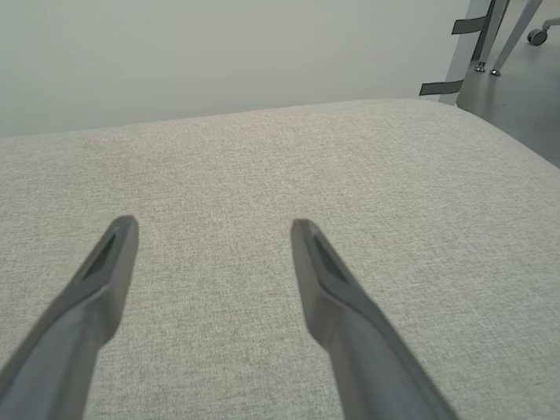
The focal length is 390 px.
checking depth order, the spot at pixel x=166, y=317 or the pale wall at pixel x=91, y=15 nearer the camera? I'd say the spot at pixel x=166, y=317.
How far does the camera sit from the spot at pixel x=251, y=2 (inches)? I'd say 17.9 in.
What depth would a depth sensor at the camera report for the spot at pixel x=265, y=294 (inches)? Its depth is about 8.1 in.
